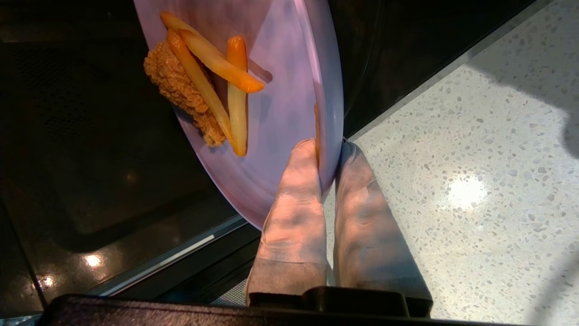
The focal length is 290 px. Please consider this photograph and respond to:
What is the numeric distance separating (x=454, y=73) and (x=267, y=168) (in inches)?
5.04

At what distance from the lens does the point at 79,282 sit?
262mm

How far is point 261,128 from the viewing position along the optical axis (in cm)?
18.4

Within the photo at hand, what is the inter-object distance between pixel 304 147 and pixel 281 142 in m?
0.05

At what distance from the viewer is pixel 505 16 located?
138 mm

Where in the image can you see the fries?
[204,88]

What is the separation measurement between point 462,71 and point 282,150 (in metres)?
0.11

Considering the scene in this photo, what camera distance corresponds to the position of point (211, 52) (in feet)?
0.54

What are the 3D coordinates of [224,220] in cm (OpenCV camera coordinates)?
(-7.1, 6.1, 31.0)

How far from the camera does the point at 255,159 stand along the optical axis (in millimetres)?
200

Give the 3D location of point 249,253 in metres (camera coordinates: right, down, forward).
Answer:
(-0.045, 0.098, 0.317)

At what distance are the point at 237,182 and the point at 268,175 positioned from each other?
0.03m

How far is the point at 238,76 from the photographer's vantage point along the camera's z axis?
15.9 centimetres

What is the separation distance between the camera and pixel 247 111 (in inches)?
7.42

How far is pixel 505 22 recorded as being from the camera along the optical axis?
14.2 cm
